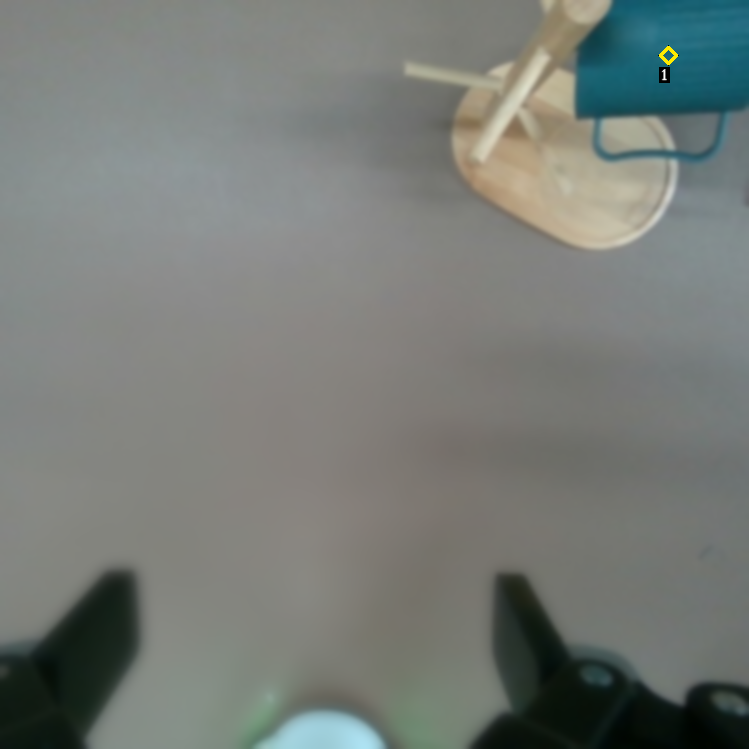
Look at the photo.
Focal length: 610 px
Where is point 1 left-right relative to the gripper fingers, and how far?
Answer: Right: 18.9 centimeters.
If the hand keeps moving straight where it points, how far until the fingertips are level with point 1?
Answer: 19.6 centimeters.
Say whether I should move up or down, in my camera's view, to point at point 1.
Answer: Up.
